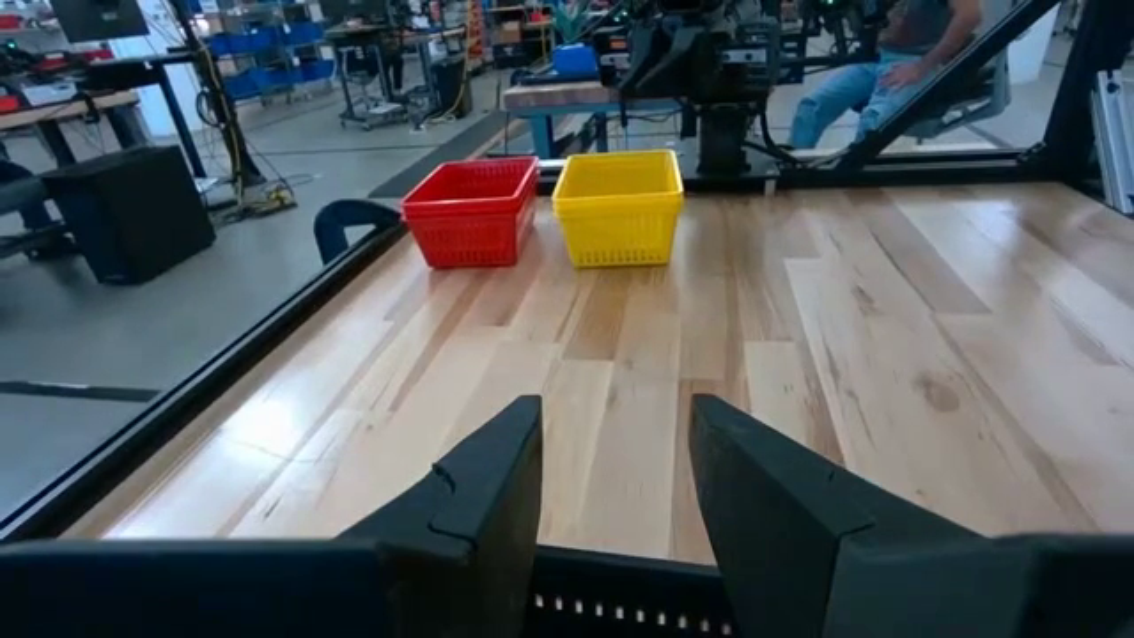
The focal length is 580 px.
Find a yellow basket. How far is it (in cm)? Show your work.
Location: (631, 222)
Edges: (555, 211), (681, 206)
Span in pixels = sqrt((681 - 555)^2 + (211 - 206)^2) = 126 px
Actual span ≈ 11.0 cm
Depth = focal length * actual span / span in pixels = 580 * 11.0 / 126 = 50.6 cm
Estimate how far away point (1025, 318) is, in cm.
40.8
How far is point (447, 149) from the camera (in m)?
4.32
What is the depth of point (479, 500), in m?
0.07
